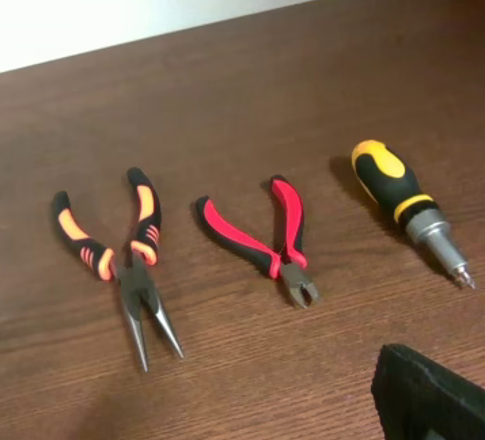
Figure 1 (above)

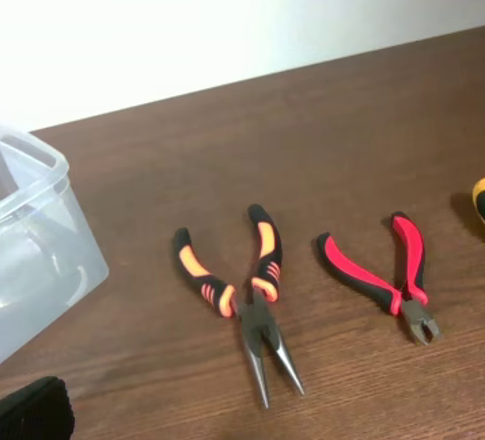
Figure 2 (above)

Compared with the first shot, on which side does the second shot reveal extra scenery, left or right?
Left
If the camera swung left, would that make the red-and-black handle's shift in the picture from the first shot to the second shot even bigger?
Yes
